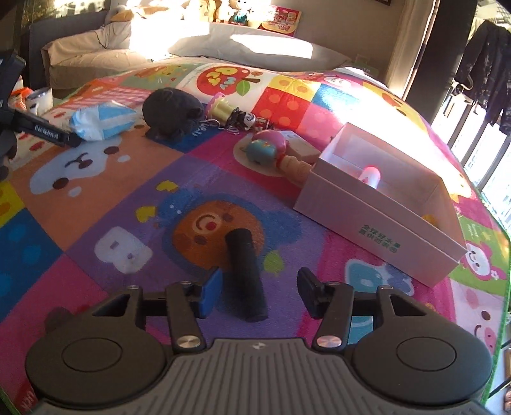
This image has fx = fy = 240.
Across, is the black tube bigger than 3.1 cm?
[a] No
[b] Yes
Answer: [a] No
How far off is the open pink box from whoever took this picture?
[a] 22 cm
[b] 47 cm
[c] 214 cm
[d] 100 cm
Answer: [a] 22 cm
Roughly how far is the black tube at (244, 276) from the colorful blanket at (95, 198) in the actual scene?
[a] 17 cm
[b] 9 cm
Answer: [a] 17 cm
